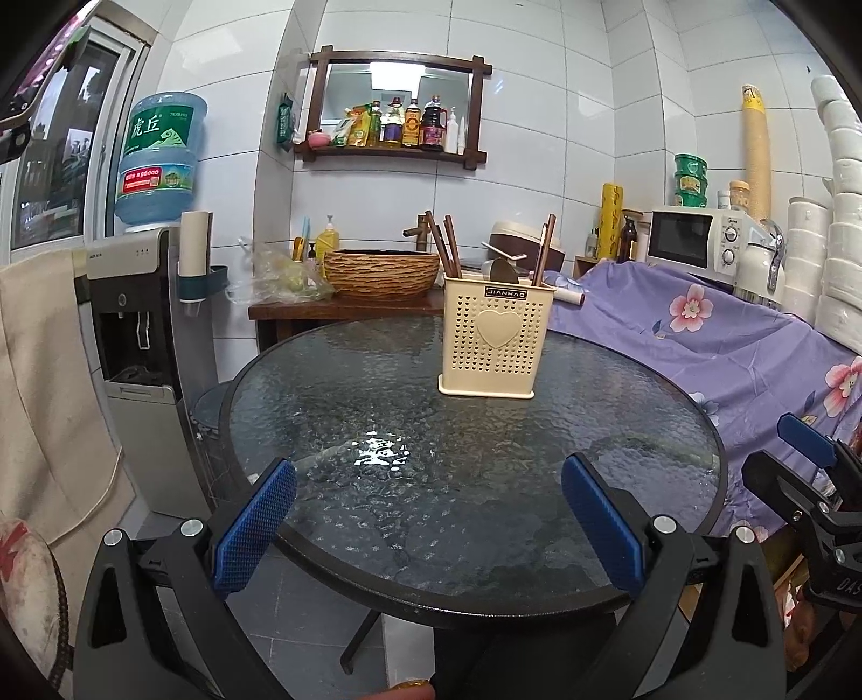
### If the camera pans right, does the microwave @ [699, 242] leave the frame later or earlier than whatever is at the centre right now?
later

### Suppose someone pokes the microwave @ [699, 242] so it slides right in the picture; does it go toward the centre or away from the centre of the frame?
away from the centre

